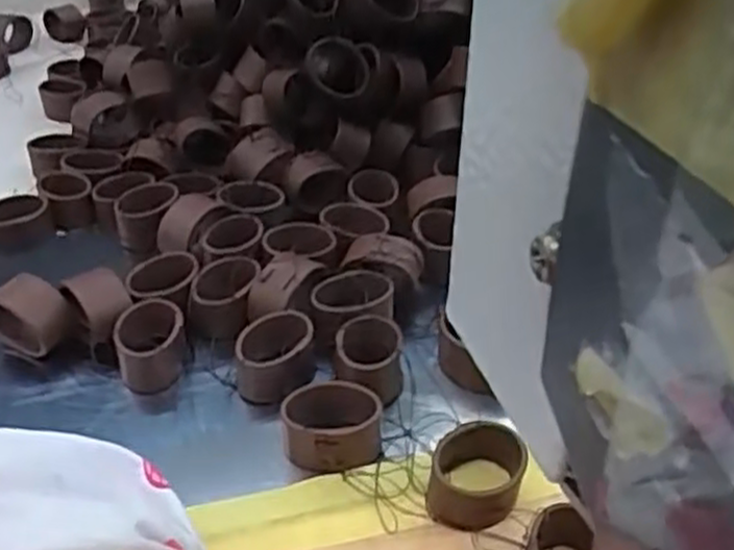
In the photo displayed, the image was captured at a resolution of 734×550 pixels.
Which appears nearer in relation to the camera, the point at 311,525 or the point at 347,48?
the point at 311,525

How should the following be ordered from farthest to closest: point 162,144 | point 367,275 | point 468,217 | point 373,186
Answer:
point 162,144
point 373,186
point 367,275
point 468,217

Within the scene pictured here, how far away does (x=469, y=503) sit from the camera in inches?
9.78

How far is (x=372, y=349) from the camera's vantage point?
0.292 meters

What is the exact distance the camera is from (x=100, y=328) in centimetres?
30.8

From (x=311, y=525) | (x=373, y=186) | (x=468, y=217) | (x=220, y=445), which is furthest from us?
(x=373, y=186)

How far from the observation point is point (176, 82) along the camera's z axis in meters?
0.435

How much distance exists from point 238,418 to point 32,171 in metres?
0.226

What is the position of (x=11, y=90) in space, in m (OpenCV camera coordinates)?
(-0.231, -0.120, 0.539)

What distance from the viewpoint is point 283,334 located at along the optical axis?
0.299 m

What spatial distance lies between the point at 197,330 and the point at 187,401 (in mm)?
31

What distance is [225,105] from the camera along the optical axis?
0.442 m

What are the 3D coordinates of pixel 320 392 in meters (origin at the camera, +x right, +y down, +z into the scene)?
(-0.015, 0.039, 0.273)

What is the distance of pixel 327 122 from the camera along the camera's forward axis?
0.404 metres

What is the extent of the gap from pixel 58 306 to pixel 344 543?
143 millimetres

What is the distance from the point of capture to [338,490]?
0.855 feet

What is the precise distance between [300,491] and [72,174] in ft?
0.752

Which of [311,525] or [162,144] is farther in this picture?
[162,144]

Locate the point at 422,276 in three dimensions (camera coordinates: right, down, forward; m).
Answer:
(0.023, 0.001, 0.343)

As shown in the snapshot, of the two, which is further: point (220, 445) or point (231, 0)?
point (231, 0)

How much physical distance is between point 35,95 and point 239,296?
0.929ft

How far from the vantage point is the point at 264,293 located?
320 millimetres

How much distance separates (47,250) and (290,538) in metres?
0.206
